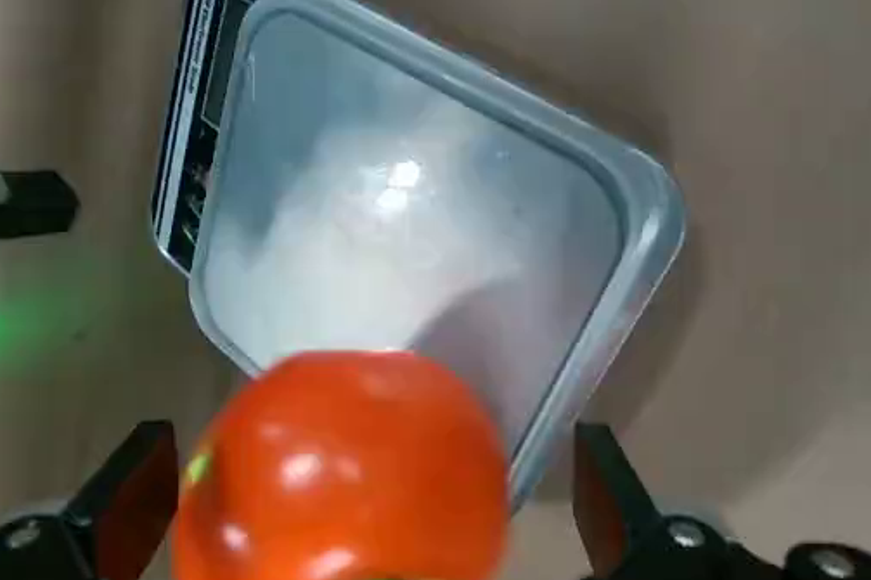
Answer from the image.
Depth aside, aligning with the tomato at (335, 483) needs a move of 0.01 m to the left and 0.01 m down.
